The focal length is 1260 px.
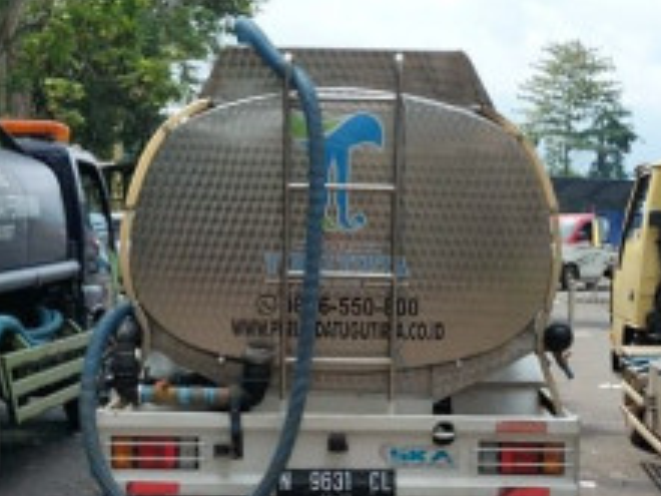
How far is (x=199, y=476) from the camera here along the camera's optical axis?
5502 mm

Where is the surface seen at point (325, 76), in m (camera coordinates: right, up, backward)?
(-0.02, 0.80, -5.93)

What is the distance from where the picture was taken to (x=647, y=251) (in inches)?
394

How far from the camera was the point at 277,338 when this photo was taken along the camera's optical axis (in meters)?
5.66

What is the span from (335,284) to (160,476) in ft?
3.75

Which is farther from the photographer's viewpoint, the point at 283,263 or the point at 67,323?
the point at 67,323

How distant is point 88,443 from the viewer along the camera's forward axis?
5.34 m

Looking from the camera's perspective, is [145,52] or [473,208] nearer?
[473,208]

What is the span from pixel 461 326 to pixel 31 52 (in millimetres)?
21768

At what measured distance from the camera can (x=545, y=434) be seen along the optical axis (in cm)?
547

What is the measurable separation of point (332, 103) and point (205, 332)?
1.17 metres

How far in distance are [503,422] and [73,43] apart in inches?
848

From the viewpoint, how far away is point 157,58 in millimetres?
30838

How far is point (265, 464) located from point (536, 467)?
1.19 meters

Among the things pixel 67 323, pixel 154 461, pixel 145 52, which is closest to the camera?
pixel 154 461

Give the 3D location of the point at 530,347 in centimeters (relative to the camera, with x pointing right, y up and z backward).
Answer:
(93, -46, -578)

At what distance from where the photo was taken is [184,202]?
5.60m

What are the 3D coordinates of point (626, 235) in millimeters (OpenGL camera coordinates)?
(2562, 102, -10789)

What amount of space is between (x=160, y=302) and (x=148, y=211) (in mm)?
410

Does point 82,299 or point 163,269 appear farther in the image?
point 82,299

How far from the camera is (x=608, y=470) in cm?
890

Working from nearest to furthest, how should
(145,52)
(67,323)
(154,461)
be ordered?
1. (154,461)
2. (67,323)
3. (145,52)

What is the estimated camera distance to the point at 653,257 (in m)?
9.99
